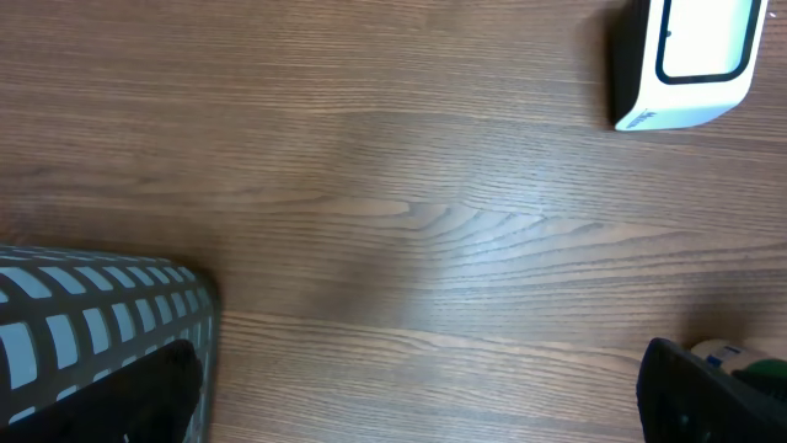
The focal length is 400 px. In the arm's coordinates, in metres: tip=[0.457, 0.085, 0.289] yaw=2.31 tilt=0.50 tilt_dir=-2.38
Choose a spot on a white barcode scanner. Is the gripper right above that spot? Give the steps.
White barcode scanner: pixel (684, 41)
Spot straight below the gripper: (398, 270)
Offset right in the picture ≈ 0.224 m
Offset up in the picture ≈ 0.187 m
Picture right, in the arm's axes = (cos(yaw), sin(yaw)) = (cos(2.31), sin(2.31)) = (-0.674, 0.739)
Picture up, in the arm's axes = (-sin(yaw), cos(yaw)) = (-0.739, -0.674)
Move = offset right * picture right + offset up * picture up = 0.224 * (-0.674, 0.739) + 0.187 * (-0.739, -0.674) = (-0.289, 0.039) m
Target = tip + move = (0.457, 0.085) + (-0.289, 0.039) = (0.168, 0.124) m
Length of the move = sqrt((-0.289)^2 + 0.039^2) = 0.292 m
Lined up (within 0.02 m)? 0.292 >= 0.02, so no
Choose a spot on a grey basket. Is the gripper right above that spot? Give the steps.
Grey basket: pixel (96, 307)
Spot straight below the gripper: (398, 270)
Offset right in the picture ≈ -0.155 m
Offset up in the picture ≈ -0.006 m
Picture right, in the arm's axes = (cos(yaw), sin(yaw)) = (cos(2.31), sin(2.31)) = (-0.674, 0.739)
Picture up, in the arm's axes = (-sin(yaw), cos(yaw)) = (-0.739, -0.674)
Move = offset right * picture right + offset up * picture up = -0.155 * (-0.674, 0.739) + (-0.006) * (-0.739, -0.674) = (0.109, -0.111) m
Target = tip + move = (0.457, 0.085) + (0.109, -0.111) = (0.566, -0.026) m
Length of the move = sqrt(0.109^2 + (-0.111)^2) = 0.156 m
Lined up (within 0.02 m)? 0.156 >= 0.02, so no
